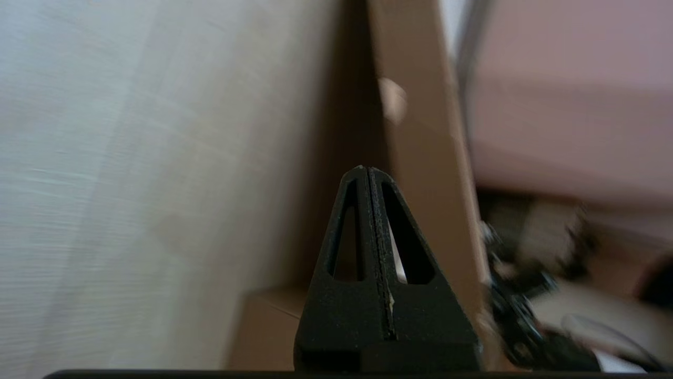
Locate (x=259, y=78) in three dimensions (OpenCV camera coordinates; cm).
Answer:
(-4.5, -6.7, 19.8)

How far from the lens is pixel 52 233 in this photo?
0.424 ft

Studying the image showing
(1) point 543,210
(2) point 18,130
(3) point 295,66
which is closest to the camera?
(2) point 18,130

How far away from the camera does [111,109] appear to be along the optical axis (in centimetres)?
13.7

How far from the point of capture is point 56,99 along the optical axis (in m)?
0.121

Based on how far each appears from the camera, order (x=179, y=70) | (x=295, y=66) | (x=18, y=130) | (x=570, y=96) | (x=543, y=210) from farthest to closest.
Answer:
(x=543, y=210), (x=570, y=96), (x=295, y=66), (x=179, y=70), (x=18, y=130)

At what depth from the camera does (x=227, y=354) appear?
0.772 feet

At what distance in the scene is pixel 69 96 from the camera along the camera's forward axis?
12.4cm

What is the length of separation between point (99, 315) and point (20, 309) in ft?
0.104

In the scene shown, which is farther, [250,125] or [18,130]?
[250,125]

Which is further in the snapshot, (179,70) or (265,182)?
(265,182)

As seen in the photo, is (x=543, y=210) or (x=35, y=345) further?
(x=543, y=210)

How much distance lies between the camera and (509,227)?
3.772 feet

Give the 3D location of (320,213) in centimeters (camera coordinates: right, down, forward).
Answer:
(-1.5, 1.7, 30.3)

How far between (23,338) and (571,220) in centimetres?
127.1

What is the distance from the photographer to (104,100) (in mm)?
134

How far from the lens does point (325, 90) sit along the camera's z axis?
0.260 m

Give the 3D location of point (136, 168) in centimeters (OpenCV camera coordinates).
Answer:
(-8.9, -1.2, 15.2)

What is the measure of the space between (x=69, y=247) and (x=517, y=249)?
1231mm

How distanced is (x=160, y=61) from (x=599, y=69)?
64.2 cm

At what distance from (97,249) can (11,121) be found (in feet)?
0.191

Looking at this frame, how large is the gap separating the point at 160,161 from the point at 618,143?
0.839 metres

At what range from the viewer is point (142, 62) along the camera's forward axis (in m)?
0.143
